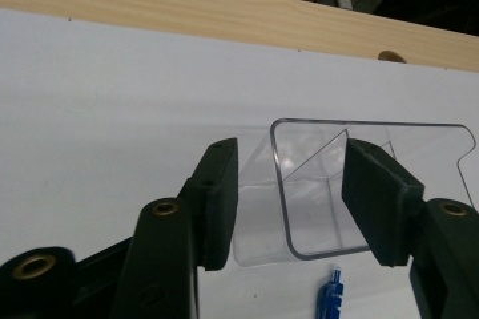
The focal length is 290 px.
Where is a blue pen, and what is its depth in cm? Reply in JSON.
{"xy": [329, 302], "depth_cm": 20.1}
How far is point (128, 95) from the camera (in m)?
0.219
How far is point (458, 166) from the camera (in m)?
0.306
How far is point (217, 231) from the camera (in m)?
0.079
